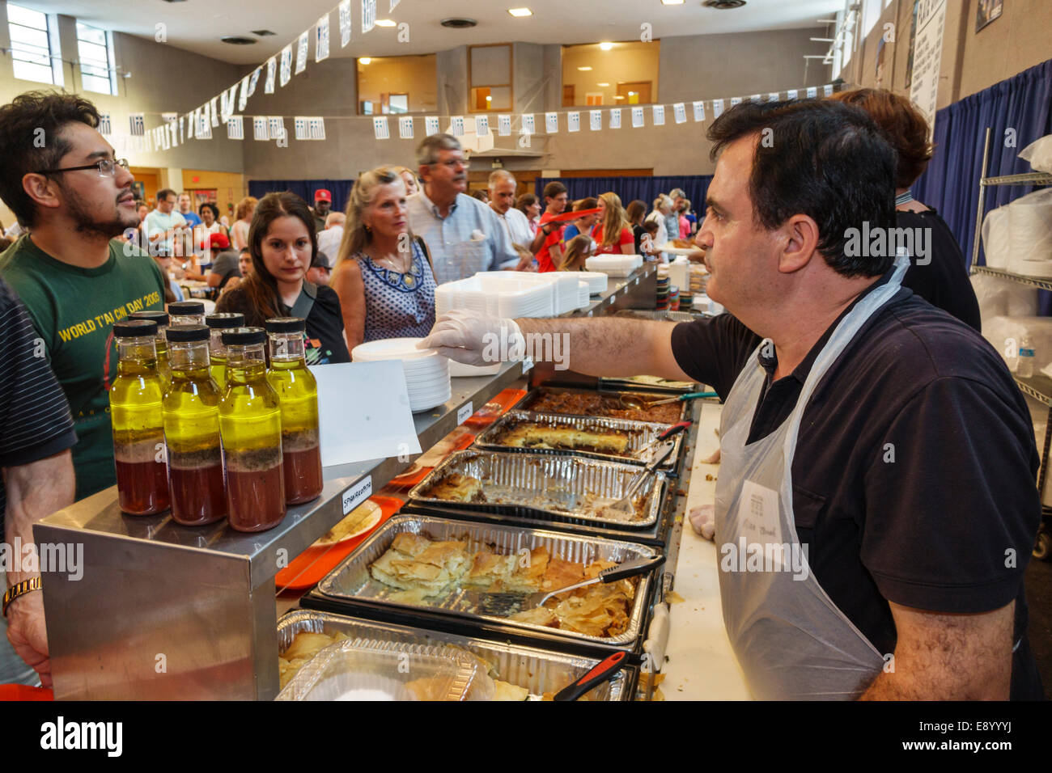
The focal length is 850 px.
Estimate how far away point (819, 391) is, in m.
1.04
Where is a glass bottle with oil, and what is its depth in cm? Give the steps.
Position in the image: (251, 434)
Edge pixels: (244, 327), (256, 529)
Size in pixels = sqrt((256 - 244)^2 + (529 - 327)^2) = 202 px
Actual size ≈ 21.0 cm
Depth = focal length * actual size / size in pixels = 850 * 21.0 / 202 = 88.4 cm
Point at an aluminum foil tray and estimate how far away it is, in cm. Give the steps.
Position in the image: (493, 653)
Edge pixels: (281, 618), (625, 685)
Size in pixels = sqrt((625 - 281)^2 + (685 - 618)^2) = 350 px
Actual size ≈ 53.2 cm
Depth = focal length * actual size / size in pixels = 850 * 53.2 / 350 = 129.2 cm
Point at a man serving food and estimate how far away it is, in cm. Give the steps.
Position in the image: (837, 425)
Edge pixels: (711, 126), (951, 699)
Size in pixels = sqrt((951 - 711)^2 + (699 - 126)^2) = 621 px
Actual size ≈ 75.1 cm
Depth = focal length * actual size / size in pixels = 850 * 75.1 / 621 = 102.8 cm
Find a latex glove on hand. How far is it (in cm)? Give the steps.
Position in the image: (476, 338)
Edge pixels: (417, 344), (525, 342)
Size in pixels = sqrt((525 - 417)^2 + (344 - 342)^2) = 108 px
Actual size ≈ 17.2 cm
Depth = focal length * actual size / size in pixels = 850 * 17.2 / 108 = 135.4 cm
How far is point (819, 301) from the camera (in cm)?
109.5
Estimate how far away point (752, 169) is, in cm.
107.8
